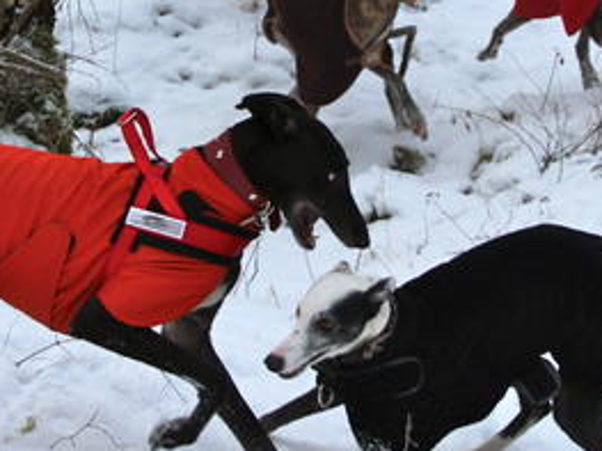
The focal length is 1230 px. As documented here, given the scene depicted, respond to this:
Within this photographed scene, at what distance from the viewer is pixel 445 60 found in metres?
7.96

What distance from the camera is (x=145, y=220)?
139 inches

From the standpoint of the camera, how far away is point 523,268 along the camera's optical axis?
385 cm

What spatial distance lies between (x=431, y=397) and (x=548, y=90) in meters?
3.89

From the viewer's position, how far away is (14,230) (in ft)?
11.5

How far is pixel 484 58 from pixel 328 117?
1052mm

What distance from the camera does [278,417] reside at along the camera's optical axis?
13.3ft

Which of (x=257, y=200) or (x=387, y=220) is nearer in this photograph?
(x=257, y=200)

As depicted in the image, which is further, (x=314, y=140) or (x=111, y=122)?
(x=111, y=122)

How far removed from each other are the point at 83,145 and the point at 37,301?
2.94 meters

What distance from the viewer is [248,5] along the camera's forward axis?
826 centimetres

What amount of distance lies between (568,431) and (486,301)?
489mm

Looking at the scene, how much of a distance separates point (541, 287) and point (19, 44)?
3114 mm

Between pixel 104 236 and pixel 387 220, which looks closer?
pixel 104 236

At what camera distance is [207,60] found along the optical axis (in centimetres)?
777

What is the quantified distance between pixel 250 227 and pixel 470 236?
2.58 m

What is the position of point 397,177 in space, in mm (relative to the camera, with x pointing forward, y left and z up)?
(6793, -521, 265)

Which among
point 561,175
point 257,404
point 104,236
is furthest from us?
point 561,175

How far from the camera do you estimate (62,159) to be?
3.71 m

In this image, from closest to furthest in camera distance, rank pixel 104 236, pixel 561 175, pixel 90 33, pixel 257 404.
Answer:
pixel 104 236 → pixel 257 404 → pixel 561 175 → pixel 90 33

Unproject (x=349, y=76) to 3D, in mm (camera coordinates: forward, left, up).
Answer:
(6957, -270, 840)

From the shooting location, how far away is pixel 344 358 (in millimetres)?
3730

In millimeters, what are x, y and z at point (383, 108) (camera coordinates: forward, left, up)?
(7558, -499, 714)
